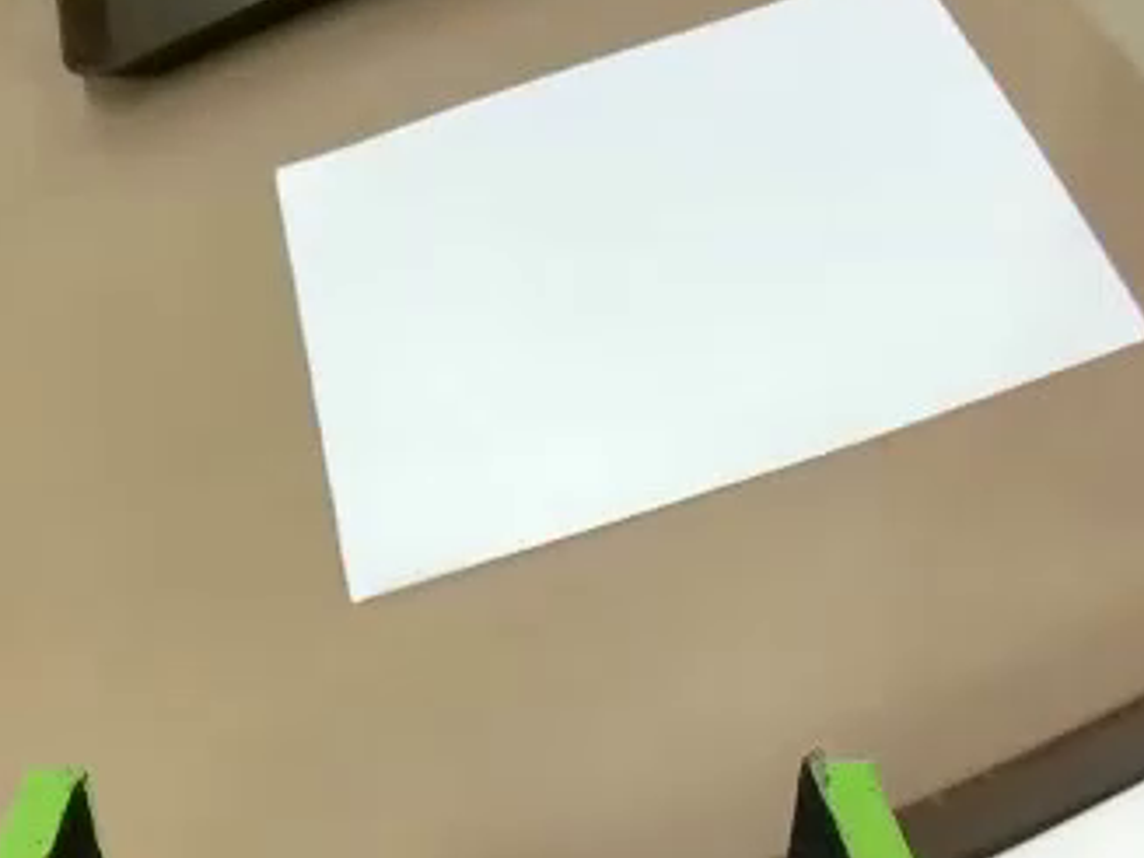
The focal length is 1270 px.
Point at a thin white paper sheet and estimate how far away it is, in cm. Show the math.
Location: (610, 292)
Endpoints: (312, 388), (1037, 150)
Size in the image = sqrt((1037 - 312)**2 + (388 - 150)**2) = 763 px
True size ~ 29.9 cm
Distance from the camera = focal length * true size / size in the image = 1270 * 29.9 / 763 = 49.8 cm
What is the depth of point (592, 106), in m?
0.520
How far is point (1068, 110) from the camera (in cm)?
45.5
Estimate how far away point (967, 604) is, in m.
0.375
